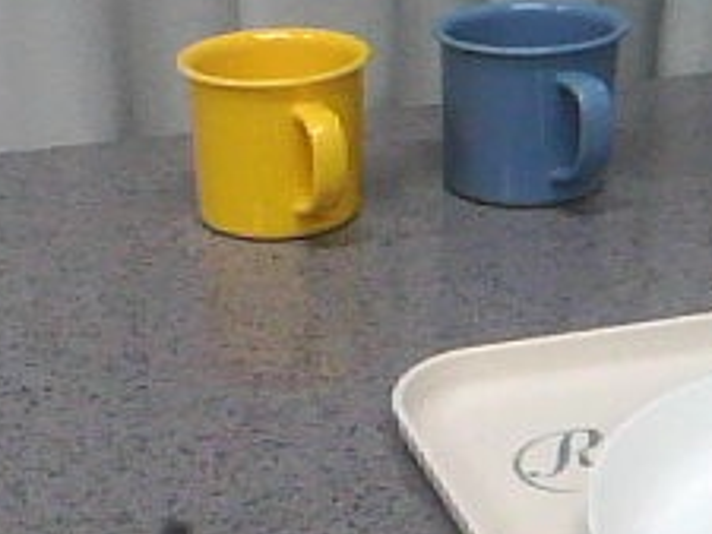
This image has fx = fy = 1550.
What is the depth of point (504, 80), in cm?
61.6
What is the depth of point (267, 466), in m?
0.463
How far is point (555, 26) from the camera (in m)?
0.657
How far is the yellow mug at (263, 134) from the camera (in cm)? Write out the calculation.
Actual size ≈ 6.7 cm
Opposite edges: (194, 134), (362, 134)
Size in the image = 362 - 194 = 168 px
Depth = focal length * actual size / size in the image = 1550 * 6.7 / 168 = 61.8 cm
